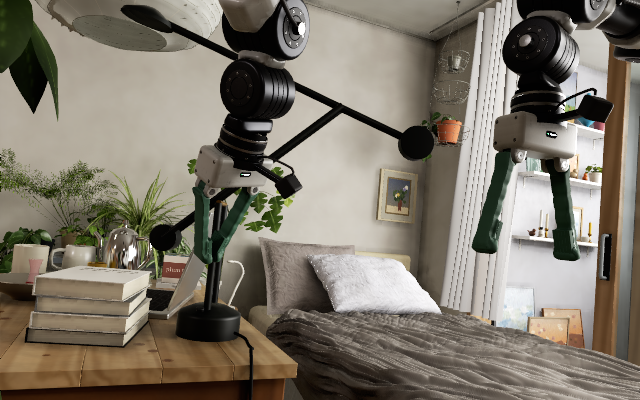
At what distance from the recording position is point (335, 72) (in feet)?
9.70

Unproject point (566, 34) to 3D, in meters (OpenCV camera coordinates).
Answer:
(0.300, -0.201, 0.564)

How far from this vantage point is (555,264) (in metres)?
3.29

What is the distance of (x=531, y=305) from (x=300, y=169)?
6.005 feet

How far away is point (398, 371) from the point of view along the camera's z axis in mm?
1282

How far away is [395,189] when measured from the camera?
308.4cm

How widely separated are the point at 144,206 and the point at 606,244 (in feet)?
6.94

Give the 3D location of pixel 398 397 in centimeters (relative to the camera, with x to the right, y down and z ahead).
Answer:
(19.8, 49.8, 117.0)

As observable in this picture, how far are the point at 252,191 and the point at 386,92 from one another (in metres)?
2.60

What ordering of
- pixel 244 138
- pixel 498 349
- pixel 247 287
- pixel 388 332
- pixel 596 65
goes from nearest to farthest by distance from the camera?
pixel 244 138, pixel 498 349, pixel 388 332, pixel 247 287, pixel 596 65

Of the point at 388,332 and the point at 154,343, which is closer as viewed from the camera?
the point at 154,343

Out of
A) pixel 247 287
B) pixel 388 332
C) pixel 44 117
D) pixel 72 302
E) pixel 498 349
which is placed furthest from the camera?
pixel 247 287

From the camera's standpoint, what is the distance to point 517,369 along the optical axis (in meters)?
1.41

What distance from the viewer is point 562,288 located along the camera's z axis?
3.32 meters

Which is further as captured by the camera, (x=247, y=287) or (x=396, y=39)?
(x=396, y=39)

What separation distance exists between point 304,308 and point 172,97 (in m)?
1.35

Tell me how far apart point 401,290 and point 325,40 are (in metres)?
1.62

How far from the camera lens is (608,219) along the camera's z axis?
6.569 feet

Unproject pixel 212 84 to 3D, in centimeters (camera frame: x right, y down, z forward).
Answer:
(-61.1, -65.7, 263.8)

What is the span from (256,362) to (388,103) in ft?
8.65

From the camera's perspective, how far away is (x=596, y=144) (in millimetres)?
3498

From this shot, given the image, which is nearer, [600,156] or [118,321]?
[118,321]

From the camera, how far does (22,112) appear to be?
2262 millimetres
